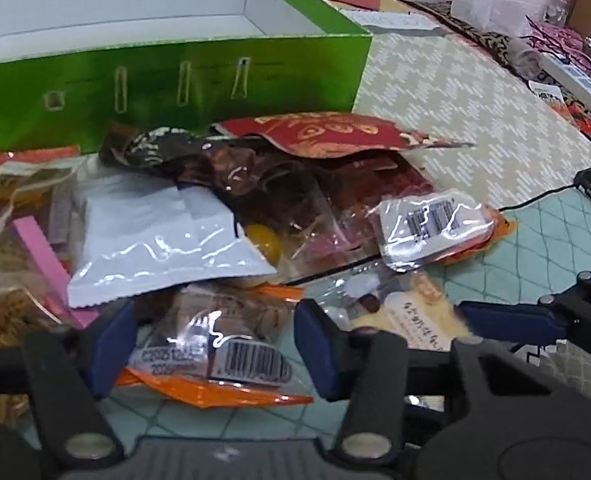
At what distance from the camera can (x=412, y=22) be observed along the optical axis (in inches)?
21.26

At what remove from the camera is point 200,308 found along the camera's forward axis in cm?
15.0

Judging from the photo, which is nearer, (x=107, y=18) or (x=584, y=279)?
(x=584, y=279)

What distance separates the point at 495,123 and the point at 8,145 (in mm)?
381

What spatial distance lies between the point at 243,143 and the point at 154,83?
69 millimetres

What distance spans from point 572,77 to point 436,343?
80.6 cm

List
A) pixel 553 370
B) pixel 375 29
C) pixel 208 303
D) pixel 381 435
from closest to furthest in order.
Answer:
pixel 381 435, pixel 208 303, pixel 553 370, pixel 375 29

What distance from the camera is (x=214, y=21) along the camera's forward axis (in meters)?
0.420

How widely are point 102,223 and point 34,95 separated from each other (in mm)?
95

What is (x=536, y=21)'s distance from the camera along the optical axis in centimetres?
122.7

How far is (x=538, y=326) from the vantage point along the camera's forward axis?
18.5 centimetres

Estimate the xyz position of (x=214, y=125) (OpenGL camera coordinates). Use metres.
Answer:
(-0.046, 0.066, -0.262)

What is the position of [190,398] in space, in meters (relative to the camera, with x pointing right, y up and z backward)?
(-0.031, -0.050, -0.139)

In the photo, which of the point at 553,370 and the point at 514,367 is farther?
the point at 553,370

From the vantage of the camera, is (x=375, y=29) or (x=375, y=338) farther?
(x=375, y=29)

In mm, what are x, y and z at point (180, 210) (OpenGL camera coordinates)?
(-47, 12, -188)

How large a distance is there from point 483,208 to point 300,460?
0.201 m

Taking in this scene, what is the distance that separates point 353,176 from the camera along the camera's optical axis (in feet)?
0.779

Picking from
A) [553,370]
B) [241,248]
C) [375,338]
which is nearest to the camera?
[375,338]

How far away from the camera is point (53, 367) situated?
0.076m

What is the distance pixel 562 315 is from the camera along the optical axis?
7.14 inches

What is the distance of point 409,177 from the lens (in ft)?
0.795

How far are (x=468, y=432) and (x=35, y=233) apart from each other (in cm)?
17.6
